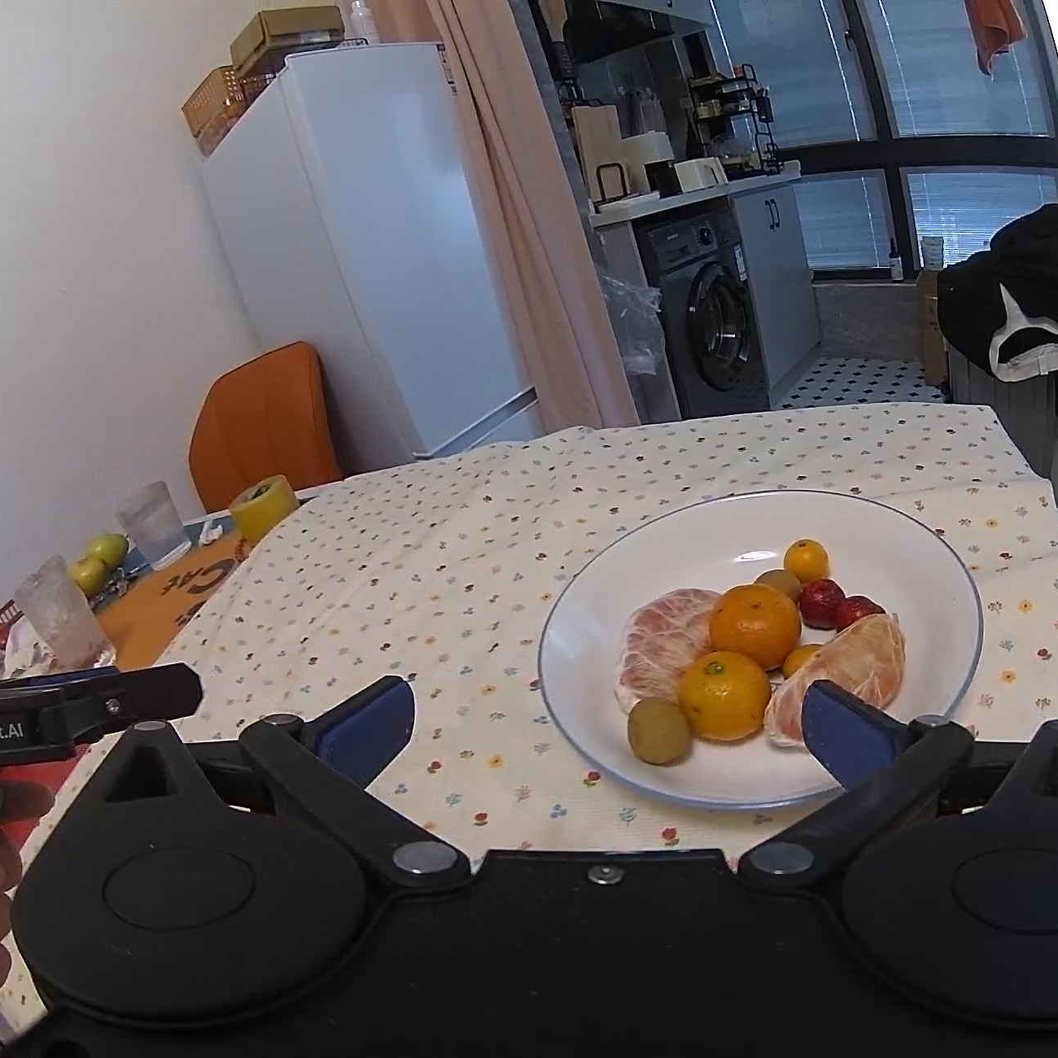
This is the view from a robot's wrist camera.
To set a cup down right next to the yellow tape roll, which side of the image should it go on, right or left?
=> Left.
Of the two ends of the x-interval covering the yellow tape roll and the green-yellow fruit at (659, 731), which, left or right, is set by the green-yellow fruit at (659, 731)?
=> Right.
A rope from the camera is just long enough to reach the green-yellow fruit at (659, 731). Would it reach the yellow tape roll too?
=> No.
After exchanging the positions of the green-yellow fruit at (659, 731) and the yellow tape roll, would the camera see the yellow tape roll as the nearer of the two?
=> Yes.
